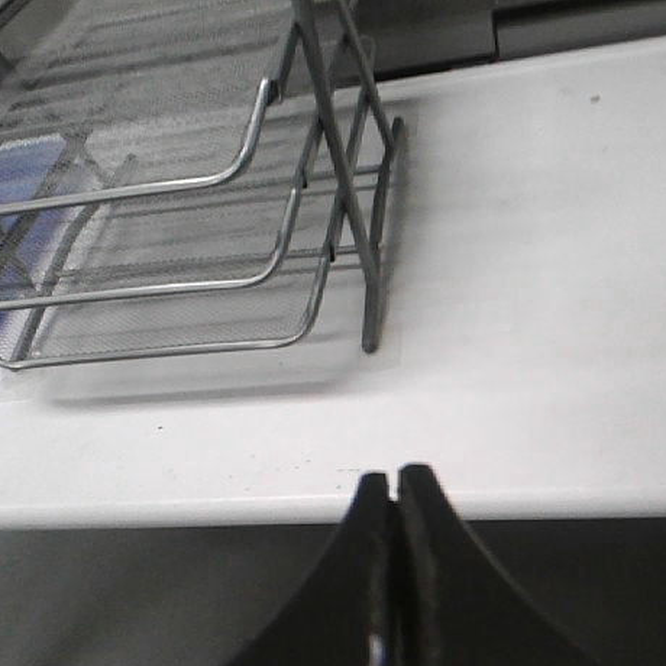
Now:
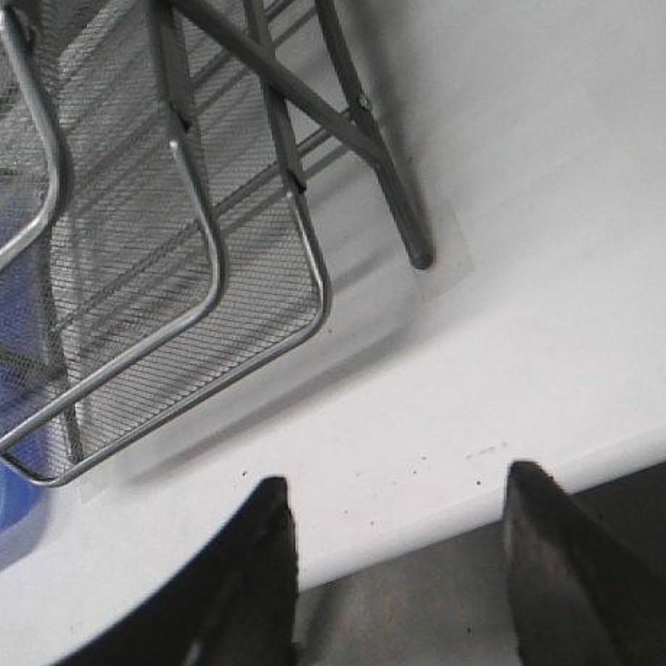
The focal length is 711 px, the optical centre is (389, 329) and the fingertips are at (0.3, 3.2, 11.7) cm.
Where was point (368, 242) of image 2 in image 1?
[337, 324]
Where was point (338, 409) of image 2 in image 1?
[261, 411]
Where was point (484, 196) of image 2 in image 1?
[424, 330]
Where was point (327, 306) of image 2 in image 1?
[305, 333]
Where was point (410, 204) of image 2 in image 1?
[377, 314]
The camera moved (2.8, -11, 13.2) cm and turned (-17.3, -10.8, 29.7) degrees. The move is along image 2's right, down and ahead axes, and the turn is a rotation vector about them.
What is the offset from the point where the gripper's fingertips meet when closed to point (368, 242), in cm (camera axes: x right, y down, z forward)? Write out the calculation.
Same point in image 1: (337, 324)
Lens distortion: small
Corrected for the turn = (337, 324) rotated by (17.3, 10.8, -29.7) degrees = (415, 104)
Parallax in y = 104 - 242 = -138 px
Pixels from centre = 104 - 329 = -225 px
Depth = (focal length * move down - pixels from centre * move ahead) / parallax = (711 * (-11) - (-225) * 13.2) / (-138) = (-7821 - (-2970)) / (-138) = -4851 / (-138) = 35.2 cm
Right of the camera = (x - centre x) * depth / focal length = (368 - 389) * 35.2 / 711 = -1.0 cm
Down from the camera = (y - centre y) * depth / focal length = (242 - 329) * 35.2 / 711 = -4.3 cm
From the fingertips = (right, down, depth) - fingertips = (-1.0, -4.3, 35.2) - (0.3, 3.2, 11.7) = (-1.3, -7.5, 23.5) cm
Between the fingers? no
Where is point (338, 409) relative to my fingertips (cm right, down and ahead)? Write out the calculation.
Same point in image 1: (261, 411)
Lens distortion: small
Corrected for the turn = (261, 411) rotated by (17.3, 10.8, -29.7) degrees = (393, 222)
Parallax in y = 222 - 409 = -187 px
Pixels from centre = 222 - 329 = -107 px
Depth = (focal length * move down - pixels from centre * move ahead) / parallax = (711 * (-11) - (-107) * 13.2) / (-187) = (-7821 - (-1412.4)) / (-187) = -6408.6 / (-187) = 34.3 cm
Right of the camera = (x - centre x) * depth / focal length = (338 - 389) * 34.3 / 711 = -2.5 cm
Down from the camera = (y - centre y) * depth / focal length = (409 - 329) * 34.3 / 711 = 3.9 cm
From the fingertips = (right, down, depth) - fingertips = (-2.5, 3.9, 34.3) - (0.3, 3.2, 11.7) = (-2.8, 0.7, 22.6) cm
Between the fingers? no
